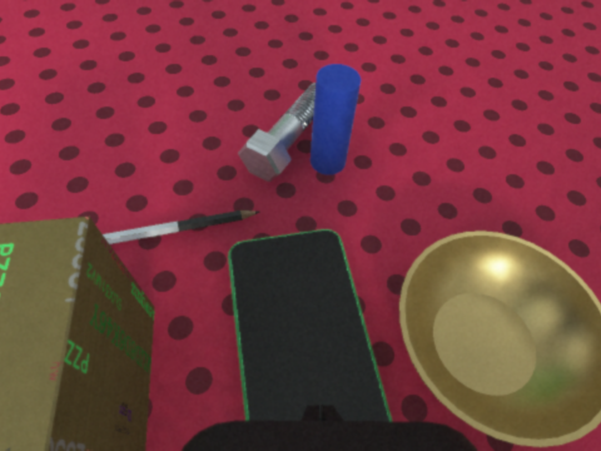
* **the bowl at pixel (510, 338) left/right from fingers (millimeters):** right: 118
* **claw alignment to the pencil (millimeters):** left: 87, up: 68
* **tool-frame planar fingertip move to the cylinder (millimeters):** right: 14, up: 138
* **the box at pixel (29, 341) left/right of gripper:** left
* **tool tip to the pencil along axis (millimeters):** 115
